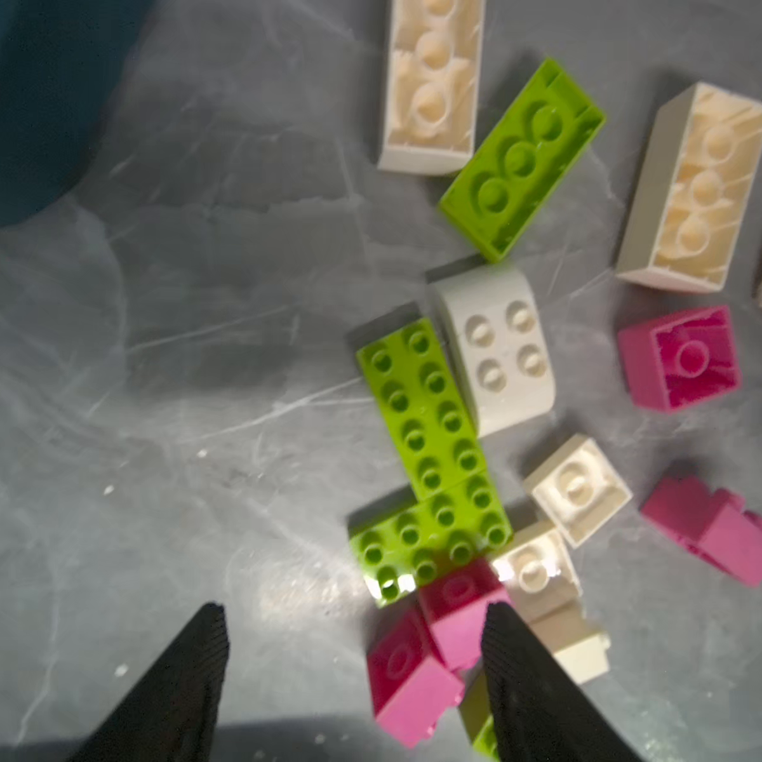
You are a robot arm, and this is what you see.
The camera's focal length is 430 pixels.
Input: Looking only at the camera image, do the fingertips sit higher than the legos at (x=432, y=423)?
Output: No.
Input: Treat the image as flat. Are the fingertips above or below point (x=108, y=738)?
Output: In the image, the fingertips are above point (x=108, y=738).
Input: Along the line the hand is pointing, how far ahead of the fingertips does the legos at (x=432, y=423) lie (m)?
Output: Around 0.085 m to go.
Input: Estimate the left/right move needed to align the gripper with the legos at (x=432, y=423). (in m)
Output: Looks like 0.030 m to the right.
